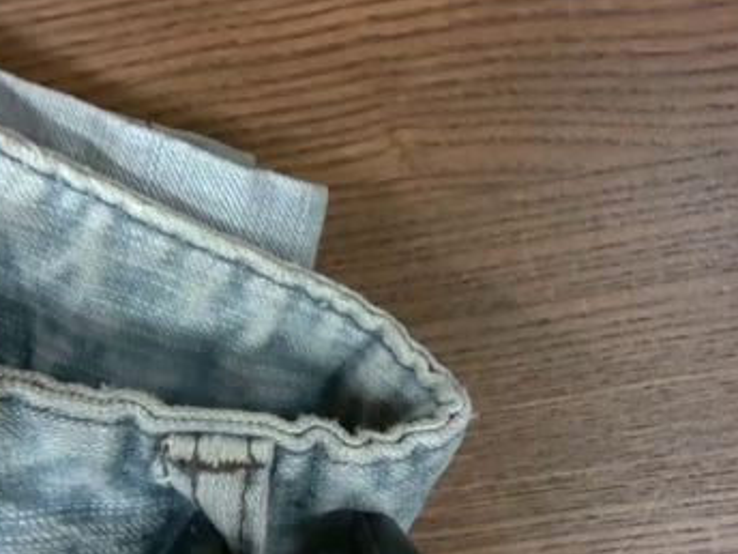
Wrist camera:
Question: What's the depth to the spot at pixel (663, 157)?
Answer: 0.140 metres

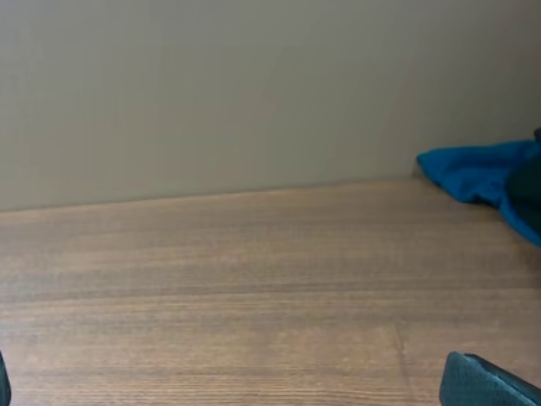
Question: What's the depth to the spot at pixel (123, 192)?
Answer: 0.629 metres

